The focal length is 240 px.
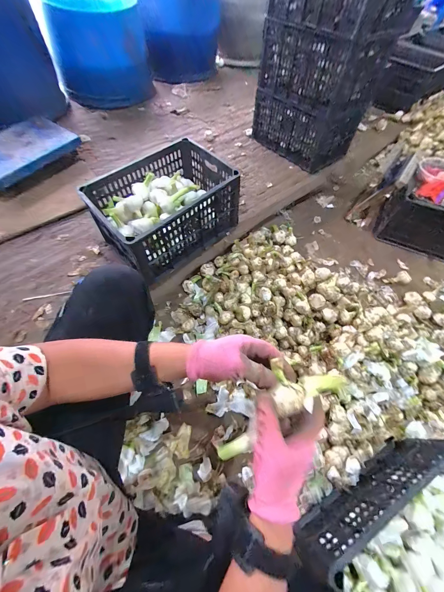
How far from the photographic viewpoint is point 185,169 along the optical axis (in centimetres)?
91.5

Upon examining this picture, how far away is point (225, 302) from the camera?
84.6 centimetres

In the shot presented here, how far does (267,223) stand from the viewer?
113.5cm

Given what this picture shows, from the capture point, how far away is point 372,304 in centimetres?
92.7

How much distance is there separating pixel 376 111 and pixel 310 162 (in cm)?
62.3

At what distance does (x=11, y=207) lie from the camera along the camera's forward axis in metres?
0.89

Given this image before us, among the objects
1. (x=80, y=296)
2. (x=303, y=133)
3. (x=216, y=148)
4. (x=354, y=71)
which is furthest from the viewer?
(x=216, y=148)

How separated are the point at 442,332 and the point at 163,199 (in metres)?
1.10

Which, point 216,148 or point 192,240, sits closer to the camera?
point 192,240

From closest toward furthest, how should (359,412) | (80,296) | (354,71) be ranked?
(80,296) → (359,412) → (354,71)

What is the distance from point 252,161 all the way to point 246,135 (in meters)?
0.20

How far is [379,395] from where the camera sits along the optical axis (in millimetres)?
755

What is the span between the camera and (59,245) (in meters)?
0.85

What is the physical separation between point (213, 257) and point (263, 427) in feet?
2.44

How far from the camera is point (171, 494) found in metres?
0.59

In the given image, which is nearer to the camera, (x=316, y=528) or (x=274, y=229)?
(x=316, y=528)

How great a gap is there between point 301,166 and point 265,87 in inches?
14.72

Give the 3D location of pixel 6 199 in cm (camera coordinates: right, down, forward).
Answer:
(-80.3, -35.8, 89.2)

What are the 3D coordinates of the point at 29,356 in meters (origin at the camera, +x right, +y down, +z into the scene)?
(-0.236, 0.074, 0.293)

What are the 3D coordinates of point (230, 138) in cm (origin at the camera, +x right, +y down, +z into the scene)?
(4.4, -82.4, 125.7)

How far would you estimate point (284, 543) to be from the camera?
251mm

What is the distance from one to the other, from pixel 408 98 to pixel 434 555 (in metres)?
1.97

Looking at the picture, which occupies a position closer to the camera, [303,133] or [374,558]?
[374,558]
